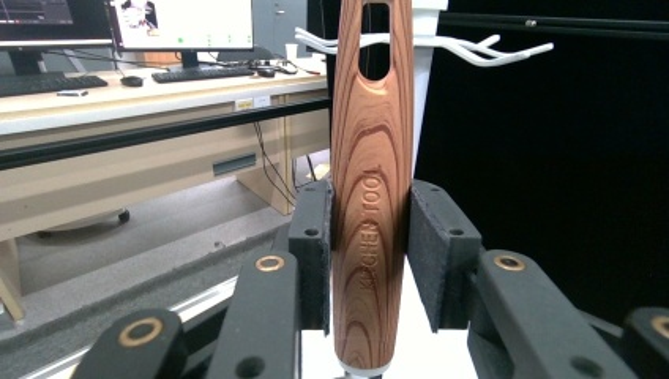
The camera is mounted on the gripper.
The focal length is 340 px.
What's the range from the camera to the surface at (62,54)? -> The surface at (62,54) sits 1.58 m from the camera.
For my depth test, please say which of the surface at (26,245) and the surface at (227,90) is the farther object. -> Between the surface at (26,245) and the surface at (227,90), the greater distance from the camera belongs to the surface at (26,245).
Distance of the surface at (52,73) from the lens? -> In this image, the depth of the surface at (52,73) is roughly 1.36 m.
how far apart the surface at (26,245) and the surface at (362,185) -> The distance from the surface at (26,245) to the surface at (362,185) is 2.07 m.
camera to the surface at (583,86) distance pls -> The z-distance from the camera to the surface at (583,86) is 0.88 m.
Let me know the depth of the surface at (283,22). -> From where the picture was taken, the surface at (283,22) is about 3.19 m away.
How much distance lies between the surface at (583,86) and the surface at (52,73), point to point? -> A string stretched from the surface at (583,86) to the surface at (52,73) would measure 1.85 m.
